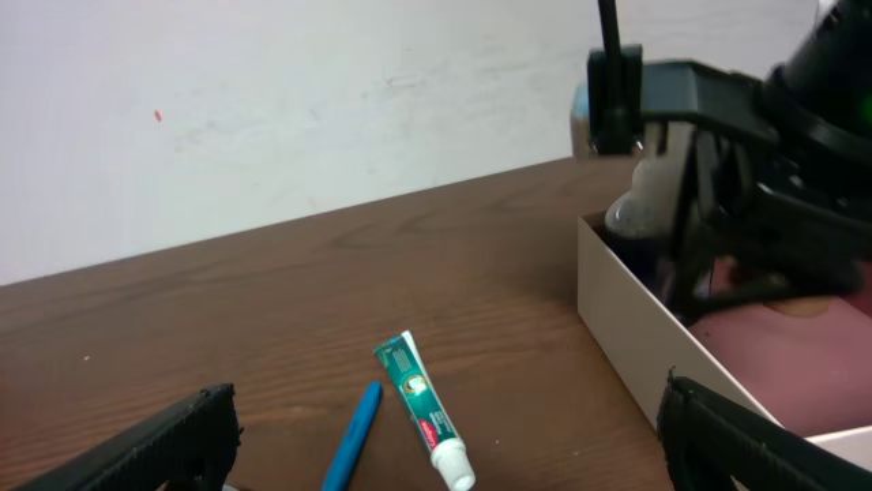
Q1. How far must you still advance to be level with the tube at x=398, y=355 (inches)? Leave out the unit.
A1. 7.6

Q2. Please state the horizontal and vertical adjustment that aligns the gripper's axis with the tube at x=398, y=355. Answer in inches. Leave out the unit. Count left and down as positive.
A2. (1.2, 5.8)

